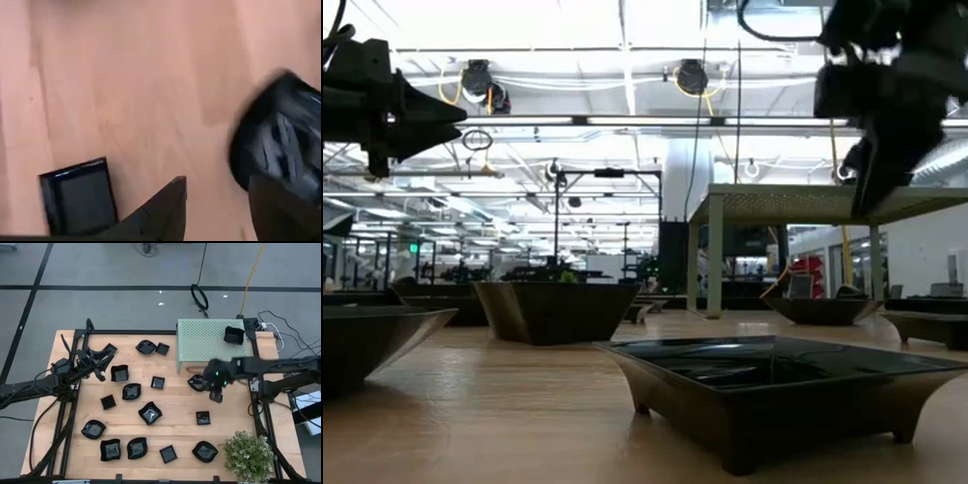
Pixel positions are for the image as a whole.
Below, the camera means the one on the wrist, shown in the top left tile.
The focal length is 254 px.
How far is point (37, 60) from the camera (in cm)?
23.9
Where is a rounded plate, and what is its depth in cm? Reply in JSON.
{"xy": [292, 148], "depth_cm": 18.8}
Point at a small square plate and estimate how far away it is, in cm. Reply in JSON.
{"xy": [80, 197], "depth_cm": 20.8}
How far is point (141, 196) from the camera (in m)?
0.210
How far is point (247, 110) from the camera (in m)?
0.205
